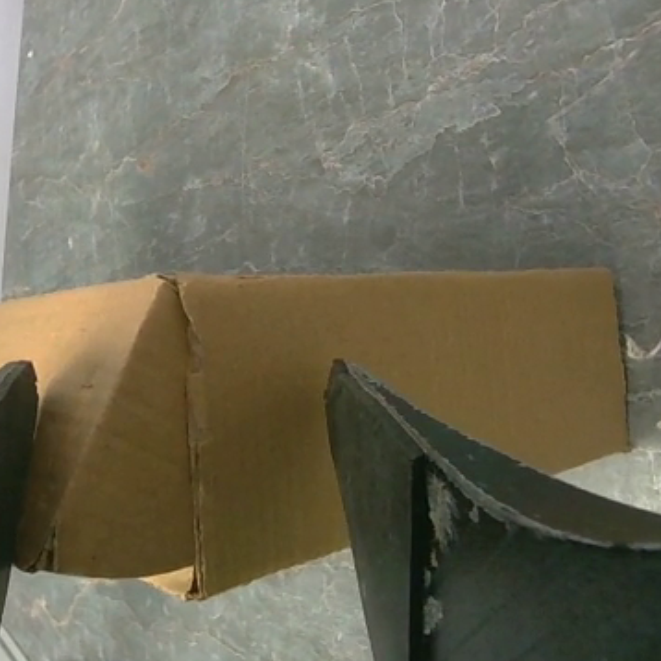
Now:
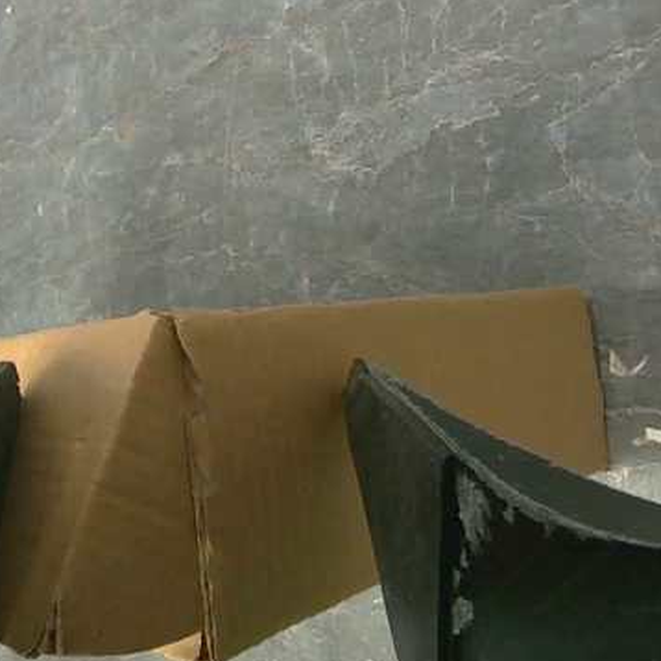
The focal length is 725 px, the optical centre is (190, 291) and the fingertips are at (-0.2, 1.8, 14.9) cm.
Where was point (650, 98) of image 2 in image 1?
[645, 86]
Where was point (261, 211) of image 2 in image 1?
[279, 226]
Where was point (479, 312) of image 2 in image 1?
[493, 288]
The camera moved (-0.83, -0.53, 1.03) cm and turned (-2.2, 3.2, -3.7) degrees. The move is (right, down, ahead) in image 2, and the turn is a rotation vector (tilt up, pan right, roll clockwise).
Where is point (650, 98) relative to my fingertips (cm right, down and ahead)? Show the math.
Same point in image 1: (645, 86)
Lens distortion: small
Without the rotation = (645, 86) rotated by (2.2, -3.2, 3.7) degrees = (608, 91)
Parallax in x = 608 − 650 = -42 px
Pixels from centre = 608 − 190 = 418 px
Depth = (focal length × move right − pixels from centre × move ahead) ÷ parallax = (725 × (-0.83) − 418 × 1.03) ÷ (-42) = (-601.75 − 430.54) ÷ (-42) = -1032.29 ÷ (-42) = 24.6 cm
Right of the camera ≈ 15.9 cm
Down from the camera ≈ -6.6 cm
From the fingertips = (right, down, depth) − fingertips = (15.9, -6.6, 24.6) − (-0.2, 1.8, 14.9) = (16.1, -8.4, 9.7) cm
Is that point where the fingertips would close? no
